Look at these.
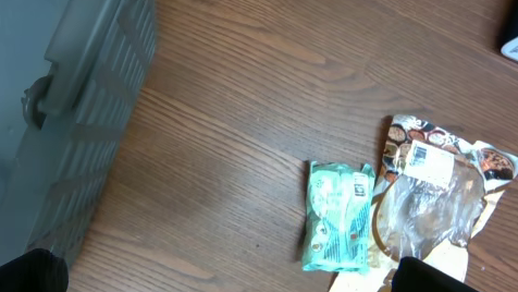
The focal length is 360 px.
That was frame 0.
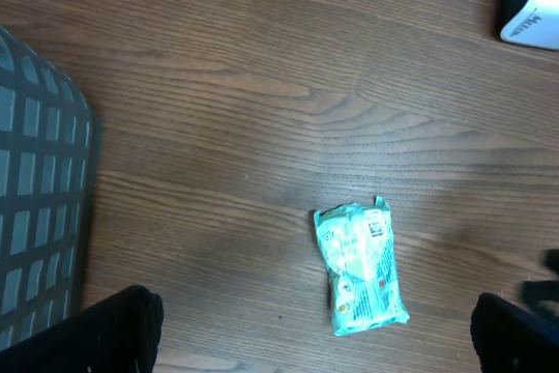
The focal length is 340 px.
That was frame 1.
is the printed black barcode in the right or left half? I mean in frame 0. right
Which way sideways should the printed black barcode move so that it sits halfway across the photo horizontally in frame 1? left
